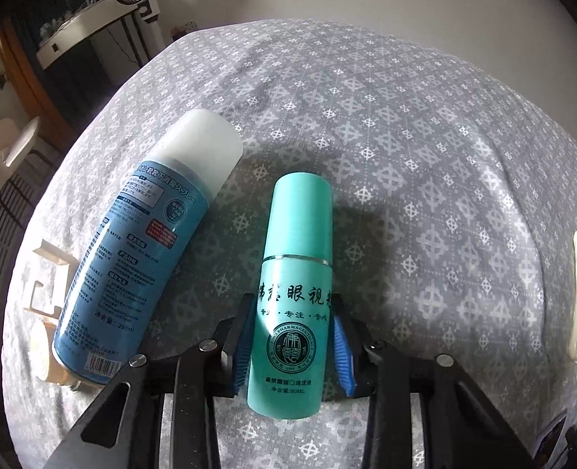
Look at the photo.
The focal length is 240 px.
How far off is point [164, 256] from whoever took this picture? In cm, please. 10.8 cm
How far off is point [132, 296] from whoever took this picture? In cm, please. 9.3 cm
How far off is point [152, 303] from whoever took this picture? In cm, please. 10.6 cm
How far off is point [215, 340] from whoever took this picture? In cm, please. 8.0 cm
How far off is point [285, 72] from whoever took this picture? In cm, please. 21.4 cm
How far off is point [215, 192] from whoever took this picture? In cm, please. 13.6 cm
